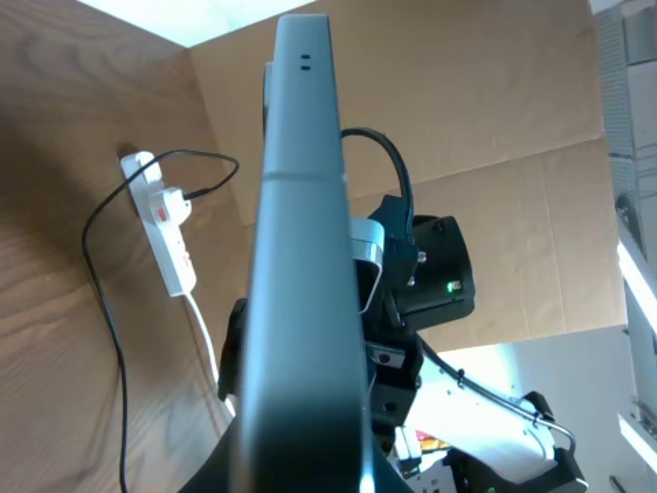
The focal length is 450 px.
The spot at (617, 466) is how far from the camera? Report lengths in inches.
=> Around 157 in.
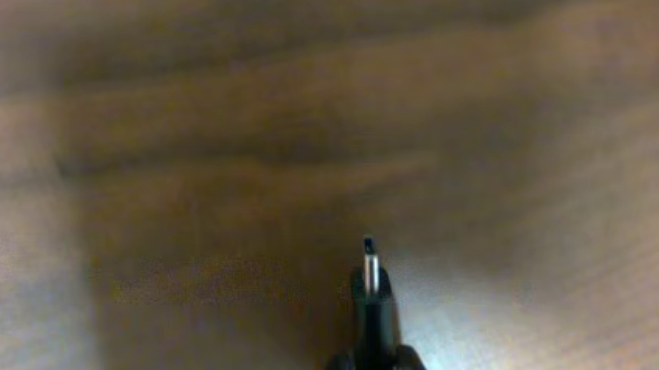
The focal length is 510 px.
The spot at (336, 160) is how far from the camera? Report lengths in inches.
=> Around 3 in.
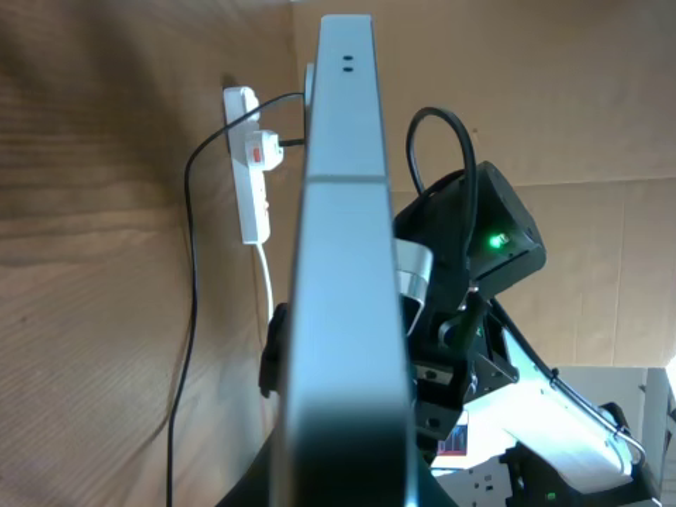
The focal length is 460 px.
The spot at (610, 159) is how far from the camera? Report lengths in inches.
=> Around 35 in.
